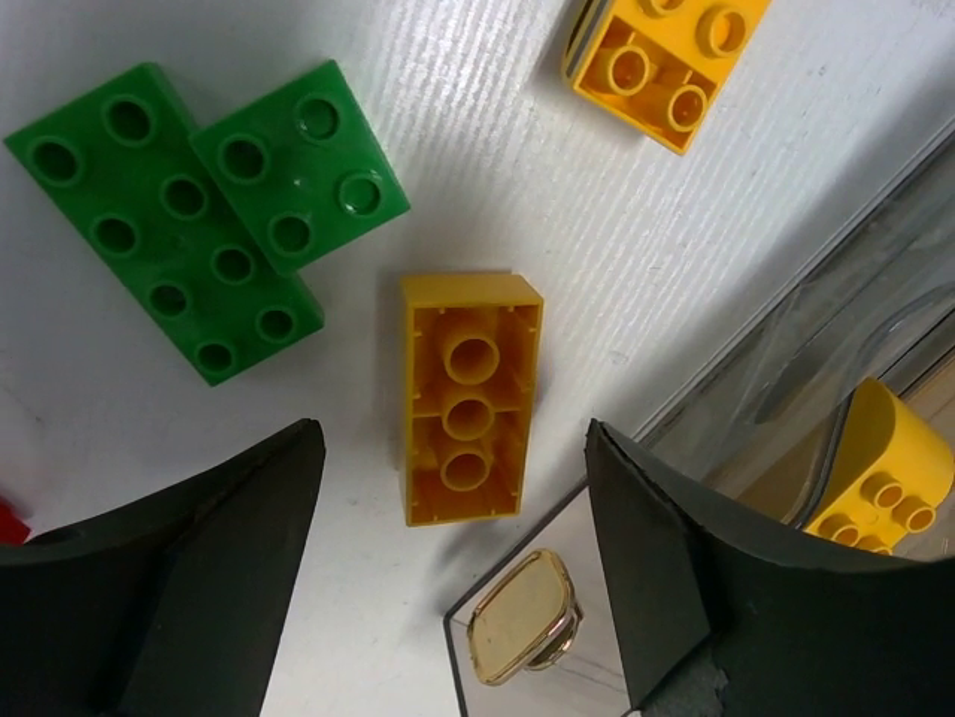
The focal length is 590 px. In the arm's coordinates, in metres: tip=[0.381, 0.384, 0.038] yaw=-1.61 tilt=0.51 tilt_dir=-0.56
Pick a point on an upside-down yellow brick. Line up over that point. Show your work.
Upside-down yellow brick: at (467, 396)
Going straight down, the gripper lands at: (453, 432)
Error right in the image ~ 0.004 m
Error up in the image ~ 0.011 m
Image right, in the arm's axes = (cos(yaw), sin(yaw)) = (cos(-1.61), sin(-1.61)) = (-0.039, -0.999)
Image up, in the arm's axes = (-sin(yaw), cos(yaw)) = (0.999, -0.039)
Move = error right * image right + error up * image up = 0.004 * (-0.039, -0.999) + 0.011 * (0.999, -0.039) = (0.011, -0.004) m
New position = tip + move = (0.381, 0.384) + (0.011, -0.004) = (0.392, 0.380) m
Distance to move = sqrt(0.011**2 + (-0.004)**2) = 0.012 m
Lined up already (within 0.02 m)? 0.012 < 0.02, so yes
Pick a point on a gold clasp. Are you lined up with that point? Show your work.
Gold clasp: at (520, 638)
Going straight down, the gripper lands at: (453, 432)
Error right in the image ~ 0.014 m
Error up in the image ~ -0.056 m
Image right, in the arm's axes = (cos(yaw), sin(yaw)) = (cos(-1.61), sin(-1.61)) = (-0.039, -0.999)
Image up, in the arm's axes = (-sin(yaw), cos(yaw)) = (0.999, -0.039)
Move = error right * image right + error up * image up = 0.014 * (-0.039, -0.999) + (-0.056) * (0.999, -0.039) = (-0.056, -0.012) m
New position = tip + move = (0.381, 0.384) + (-0.056, -0.012) = (0.325, 0.372) m
Distance to move = sqrt((-0.056)**2 + (-0.012)**2) = 0.057 m
Lined up (within 0.02 m)? 0.057 >= 0.02, so no
